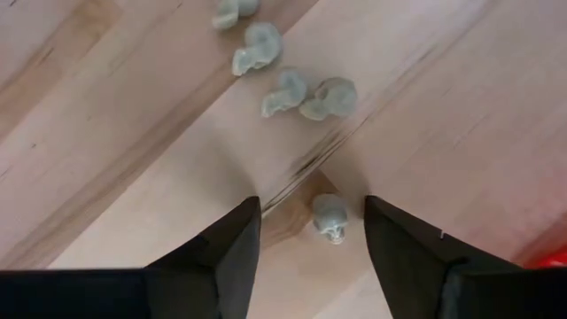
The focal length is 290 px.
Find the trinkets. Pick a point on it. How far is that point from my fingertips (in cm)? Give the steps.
Where the fingertips would meet: at (316, 208), depth: about 10.9 cm
Trinkets: at (330, 217), depth: about 10.2 cm
Forward = object depth - fingertip depth = 10.2 - 10.9 = -0.7 cm
Right of the fingertips: about 0.4 cm
Down from the fingertips: about 0.2 cm
Distance = sqrt(forward^2 + right^2 + down^2) = sqrt((-0.7)^2 + 0.4^2 + 0.2^2) = 0.8 cm
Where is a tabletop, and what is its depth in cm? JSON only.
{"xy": [105, 133], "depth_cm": 10.2}
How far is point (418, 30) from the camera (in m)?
0.098
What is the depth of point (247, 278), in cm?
8.4
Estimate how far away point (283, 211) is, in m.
0.107
